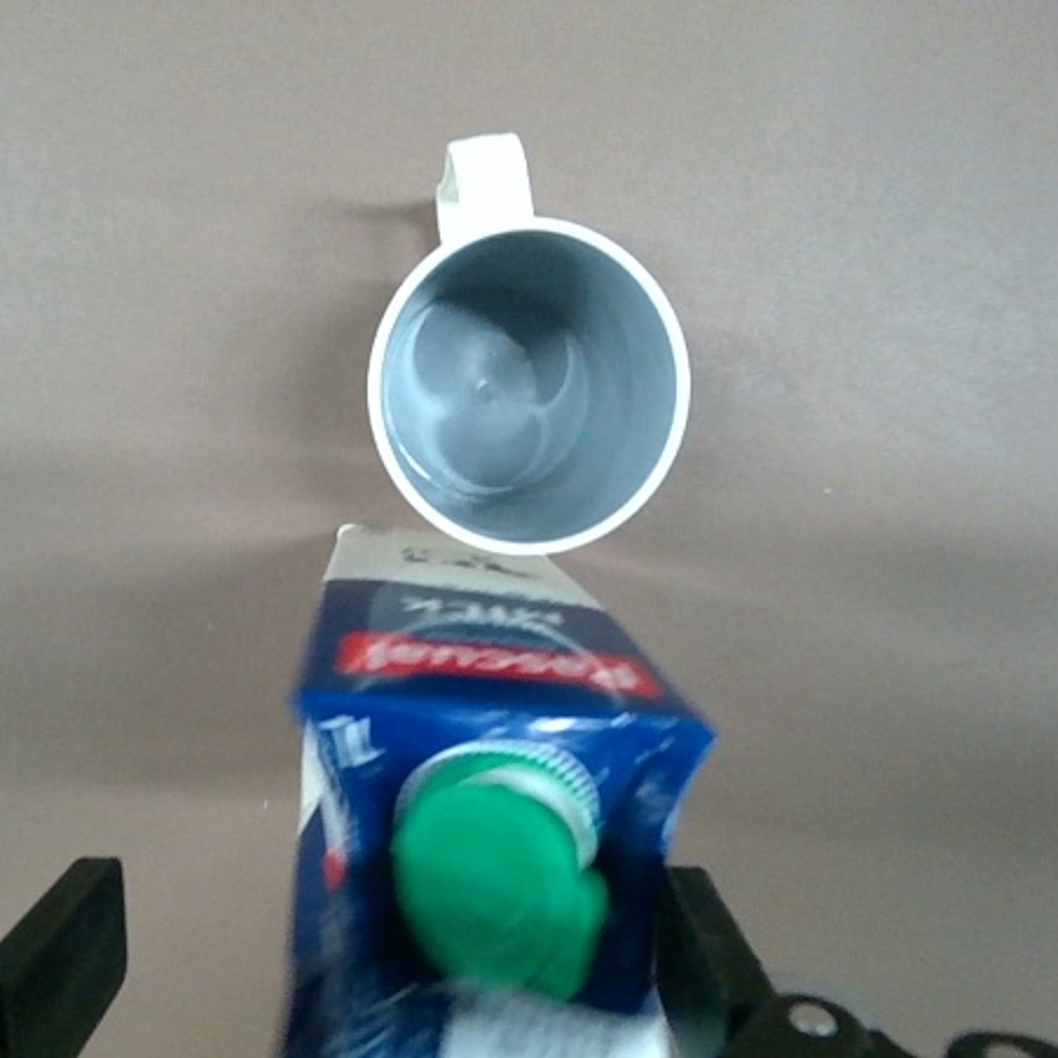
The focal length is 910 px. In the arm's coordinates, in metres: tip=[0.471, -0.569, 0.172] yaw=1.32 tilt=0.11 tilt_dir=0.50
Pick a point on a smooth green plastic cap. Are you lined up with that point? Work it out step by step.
Smooth green plastic cap: pixel (497, 883)
Going straight down, the gripper lands at: (392, 914)
Offset right in the image ~ 0.016 m
Offset up in the image ~ 0.019 m
Image right, in the arm's axes = (cos(yaw), sin(yaw)) = (cos(1.32), sin(1.32)) = (0.248, 0.969)
Image up, in the arm's axes = (-sin(yaw), cos(yaw)) = (-0.969, 0.248)
Move = offset right * image right + offset up * image up = 0.016 * (0.248, 0.969) + 0.019 * (-0.969, 0.248) = (-0.014, 0.020) m
Goal = tip + move = (0.471, -0.569) + (-0.014, 0.020) = (0.457, -0.549) m
Length of the move = sqrt((-0.014)**2 + 0.020**2) = 0.024 m
Lined up (within 0.02 m)? 0.024 >= 0.02, so no
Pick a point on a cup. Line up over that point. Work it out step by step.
Cup: pixel (530, 387)
Going straight down, the gripper lands at: (392, 914)
Offset right in the image ~ 0.053 m
Offset up in the image ~ 0.098 m
Image right, in the arm's axes = (cos(yaw), sin(yaw)) = (cos(1.32), sin(1.32)) = (0.248, 0.969)
Image up, in the arm's axes = (-sin(yaw), cos(yaw)) = (-0.969, 0.248)
Move = offset right * image right + offset up * image up = 0.053 * (0.248, 0.969) + 0.098 * (-0.969, 0.248) = (-0.082, 0.076) m
Goal = tip + move = (0.471, -0.569) + (-0.082, 0.076) = (0.389, -0.493) m
Length of the move = sqrt((-0.082)**2 + 0.076**2) = 0.112 m
Lined up before moving (within 0.02 m)? 0.112 >= 0.02, so no
